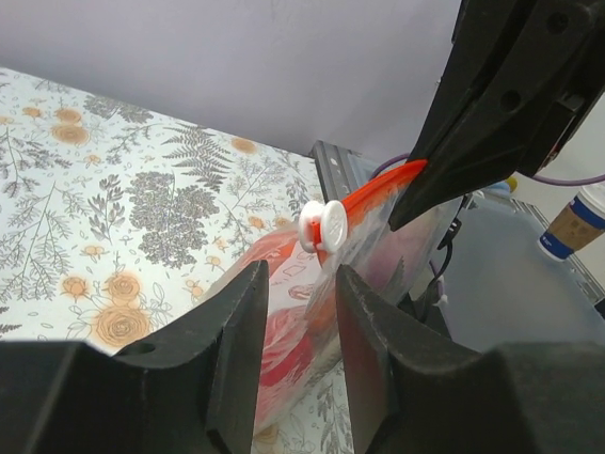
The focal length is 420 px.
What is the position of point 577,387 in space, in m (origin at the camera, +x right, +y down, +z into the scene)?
(0.021, 0.012, 0.032)

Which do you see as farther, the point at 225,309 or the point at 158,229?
the point at 158,229

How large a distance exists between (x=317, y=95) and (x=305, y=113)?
0.120ft

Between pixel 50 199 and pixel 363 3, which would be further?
pixel 363 3

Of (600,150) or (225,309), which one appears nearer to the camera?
(225,309)

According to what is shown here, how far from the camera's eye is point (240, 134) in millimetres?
706

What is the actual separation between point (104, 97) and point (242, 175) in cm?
22.9

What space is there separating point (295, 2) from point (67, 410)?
2.103ft

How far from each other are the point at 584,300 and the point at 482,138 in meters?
0.71

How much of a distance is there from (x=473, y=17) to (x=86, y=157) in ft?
1.47

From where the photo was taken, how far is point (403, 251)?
0.835 ft

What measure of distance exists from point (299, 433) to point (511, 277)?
495 mm

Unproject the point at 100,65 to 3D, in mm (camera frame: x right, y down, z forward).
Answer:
(-295, -236, 605)

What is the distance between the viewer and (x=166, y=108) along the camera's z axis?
0.66 m

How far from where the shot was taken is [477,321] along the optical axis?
560 millimetres

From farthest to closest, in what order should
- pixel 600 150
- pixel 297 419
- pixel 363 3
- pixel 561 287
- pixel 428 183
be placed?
pixel 600 150 → pixel 561 287 → pixel 363 3 → pixel 297 419 → pixel 428 183

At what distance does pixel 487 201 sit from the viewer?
34.81 inches

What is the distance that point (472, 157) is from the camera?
205 mm

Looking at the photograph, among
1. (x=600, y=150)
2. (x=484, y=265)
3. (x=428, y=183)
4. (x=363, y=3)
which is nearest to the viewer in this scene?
(x=428, y=183)

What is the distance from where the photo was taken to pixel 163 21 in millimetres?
577

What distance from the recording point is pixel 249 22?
23.29 inches

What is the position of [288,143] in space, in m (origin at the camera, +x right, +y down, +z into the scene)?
(-0.024, -0.146, 0.733)

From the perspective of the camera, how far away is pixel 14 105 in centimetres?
50.0
